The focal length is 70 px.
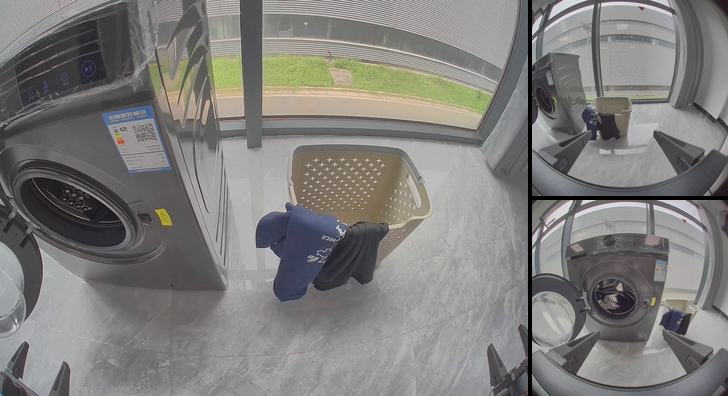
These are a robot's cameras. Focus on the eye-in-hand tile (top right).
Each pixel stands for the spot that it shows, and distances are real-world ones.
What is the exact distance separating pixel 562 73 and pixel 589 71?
2.203ft

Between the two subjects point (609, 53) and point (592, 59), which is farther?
point (609, 53)

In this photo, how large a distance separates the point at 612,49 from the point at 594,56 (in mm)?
326

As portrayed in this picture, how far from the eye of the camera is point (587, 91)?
3.660 ft

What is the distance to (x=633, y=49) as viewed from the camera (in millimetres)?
939

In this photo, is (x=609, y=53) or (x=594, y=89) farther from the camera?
(x=594, y=89)

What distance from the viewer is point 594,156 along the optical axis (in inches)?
16.18

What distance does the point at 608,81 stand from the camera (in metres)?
1.11

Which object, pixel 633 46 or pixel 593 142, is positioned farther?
pixel 633 46

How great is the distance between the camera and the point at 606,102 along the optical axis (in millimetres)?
715

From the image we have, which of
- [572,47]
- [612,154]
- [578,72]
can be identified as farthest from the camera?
[572,47]

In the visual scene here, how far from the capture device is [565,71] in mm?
368

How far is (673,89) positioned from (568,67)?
5.208 ft

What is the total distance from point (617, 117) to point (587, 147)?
44.9 centimetres

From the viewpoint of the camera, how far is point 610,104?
2.404ft

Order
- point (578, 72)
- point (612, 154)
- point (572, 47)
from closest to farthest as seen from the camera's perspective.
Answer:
point (612, 154) < point (578, 72) < point (572, 47)

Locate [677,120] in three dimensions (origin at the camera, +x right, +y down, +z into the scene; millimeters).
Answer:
(746, 338, 905)

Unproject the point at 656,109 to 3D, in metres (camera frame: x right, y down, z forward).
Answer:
(0.475, 0.199, 1.164)

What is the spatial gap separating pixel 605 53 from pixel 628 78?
562 mm

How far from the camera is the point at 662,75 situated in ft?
4.00

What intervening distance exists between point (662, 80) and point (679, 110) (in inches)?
26.72

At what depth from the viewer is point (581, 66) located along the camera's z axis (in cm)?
88.5

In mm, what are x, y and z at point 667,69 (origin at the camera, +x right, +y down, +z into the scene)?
(738, -547, 1175)
